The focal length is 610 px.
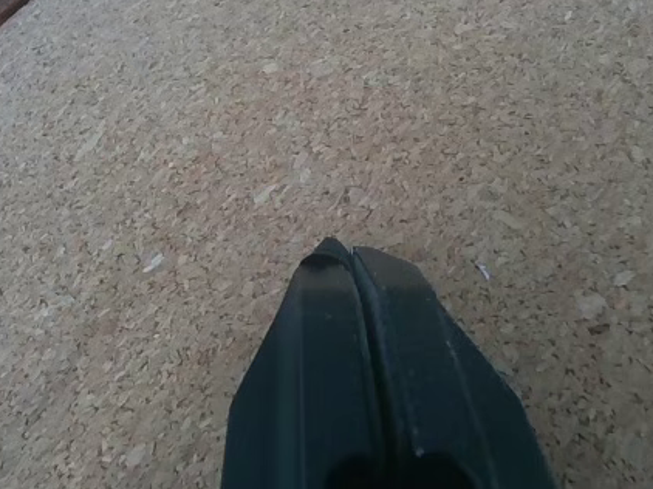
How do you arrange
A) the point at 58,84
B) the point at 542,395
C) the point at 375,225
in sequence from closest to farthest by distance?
the point at 542,395 < the point at 375,225 < the point at 58,84

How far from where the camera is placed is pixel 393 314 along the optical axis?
7.7 centimetres

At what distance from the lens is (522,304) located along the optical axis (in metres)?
0.098

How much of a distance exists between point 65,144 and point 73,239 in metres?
0.029

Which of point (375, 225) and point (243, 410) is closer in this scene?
point (243, 410)

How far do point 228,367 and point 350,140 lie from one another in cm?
5.1

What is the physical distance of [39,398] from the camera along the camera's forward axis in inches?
4.28

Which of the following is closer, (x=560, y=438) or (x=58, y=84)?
(x=560, y=438)

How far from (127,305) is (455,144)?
6.9 cm

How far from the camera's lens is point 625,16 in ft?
0.404

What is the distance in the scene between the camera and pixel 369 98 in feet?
0.418

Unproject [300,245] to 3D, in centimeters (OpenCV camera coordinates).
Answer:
(-0.5, 0.0, 11.3)

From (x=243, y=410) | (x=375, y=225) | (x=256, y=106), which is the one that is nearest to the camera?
(x=243, y=410)

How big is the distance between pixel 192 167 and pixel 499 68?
0.218 ft

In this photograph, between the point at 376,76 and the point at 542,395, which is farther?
the point at 376,76

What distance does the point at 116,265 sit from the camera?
4.72 inches

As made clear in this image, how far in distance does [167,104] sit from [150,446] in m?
0.078

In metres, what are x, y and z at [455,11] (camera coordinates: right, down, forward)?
(0.029, -0.052, 0.135)

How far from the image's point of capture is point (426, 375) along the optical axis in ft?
0.227

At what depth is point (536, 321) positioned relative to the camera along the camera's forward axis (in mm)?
96

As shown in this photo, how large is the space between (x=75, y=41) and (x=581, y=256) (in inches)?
5.54

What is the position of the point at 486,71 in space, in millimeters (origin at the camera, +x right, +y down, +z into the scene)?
(33, -35, 124)

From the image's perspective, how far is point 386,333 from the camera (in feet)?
0.242
